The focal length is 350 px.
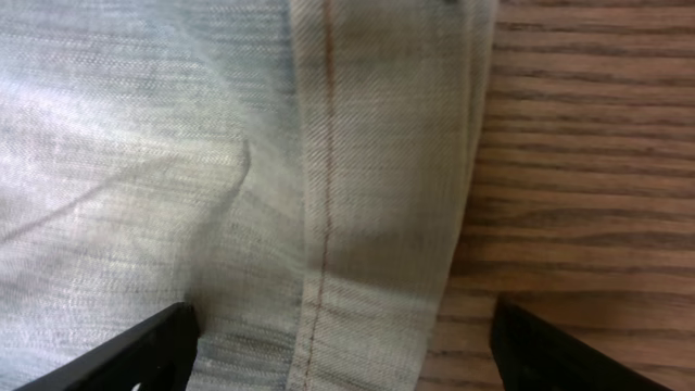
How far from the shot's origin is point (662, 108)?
3.07 inches

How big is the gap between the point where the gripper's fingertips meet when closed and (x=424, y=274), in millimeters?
26

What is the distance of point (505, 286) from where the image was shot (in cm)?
9.5

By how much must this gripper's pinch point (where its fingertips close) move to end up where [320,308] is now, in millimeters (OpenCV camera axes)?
(-7, 0, 11)

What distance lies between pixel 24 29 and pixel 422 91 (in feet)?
0.354

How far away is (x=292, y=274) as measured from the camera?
4.09 inches

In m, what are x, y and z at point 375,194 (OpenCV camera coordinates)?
(0.008, 0.000, 0.094)

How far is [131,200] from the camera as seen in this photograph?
105mm

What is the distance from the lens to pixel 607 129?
81 millimetres

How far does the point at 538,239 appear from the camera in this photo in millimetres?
90

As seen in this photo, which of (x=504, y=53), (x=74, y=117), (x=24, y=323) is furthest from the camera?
(x=24, y=323)

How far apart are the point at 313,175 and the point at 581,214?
2.69 inches

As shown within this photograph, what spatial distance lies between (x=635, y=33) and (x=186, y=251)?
12.7cm

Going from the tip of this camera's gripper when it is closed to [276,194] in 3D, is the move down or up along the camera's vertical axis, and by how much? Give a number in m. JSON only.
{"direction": "up", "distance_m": 0.035}

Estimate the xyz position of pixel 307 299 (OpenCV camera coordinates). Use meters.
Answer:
(-0.011, 0.031, 0.105)

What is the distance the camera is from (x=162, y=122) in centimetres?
9.7

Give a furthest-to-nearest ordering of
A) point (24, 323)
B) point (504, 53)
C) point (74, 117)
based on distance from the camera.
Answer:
point (24, 323), point (74, 117), point (504, 53)

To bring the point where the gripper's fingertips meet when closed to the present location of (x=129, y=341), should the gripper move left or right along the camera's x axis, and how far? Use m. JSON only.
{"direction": "left", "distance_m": 0.043}

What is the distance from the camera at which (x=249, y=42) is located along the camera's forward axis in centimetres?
8.8

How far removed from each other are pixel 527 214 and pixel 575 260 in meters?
0.018

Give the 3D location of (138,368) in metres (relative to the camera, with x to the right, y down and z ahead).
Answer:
(-0.041, 0.035, 0.070)

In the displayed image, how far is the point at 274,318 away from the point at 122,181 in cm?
6.2

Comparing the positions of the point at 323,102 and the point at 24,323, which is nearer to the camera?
the point at 323,102

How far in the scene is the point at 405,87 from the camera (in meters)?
0.085

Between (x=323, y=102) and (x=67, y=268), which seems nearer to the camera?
(x=323, y=102)

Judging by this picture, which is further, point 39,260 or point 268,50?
point 39,260

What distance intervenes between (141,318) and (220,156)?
65 millimetres
